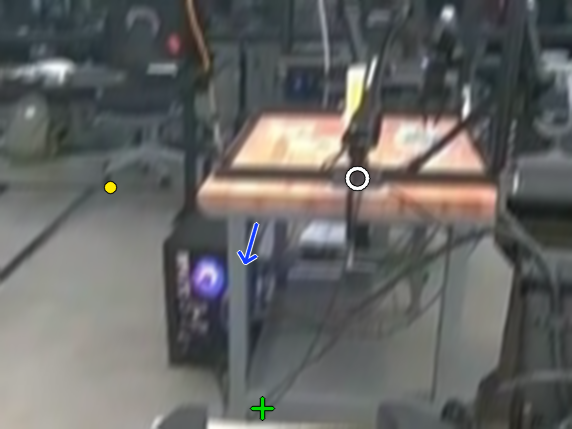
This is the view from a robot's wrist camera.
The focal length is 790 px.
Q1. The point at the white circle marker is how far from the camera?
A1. It's about 2.07 metres away.

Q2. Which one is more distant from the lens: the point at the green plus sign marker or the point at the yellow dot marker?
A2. My answer is the point at the yellow dot marker.

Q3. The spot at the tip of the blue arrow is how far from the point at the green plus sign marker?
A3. 0.56 metres or so.

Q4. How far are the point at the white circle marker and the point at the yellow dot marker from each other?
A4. 3.09 metres or so.

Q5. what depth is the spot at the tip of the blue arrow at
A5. The spot at the tip of the blue arrow sits about 2.12 metres away.

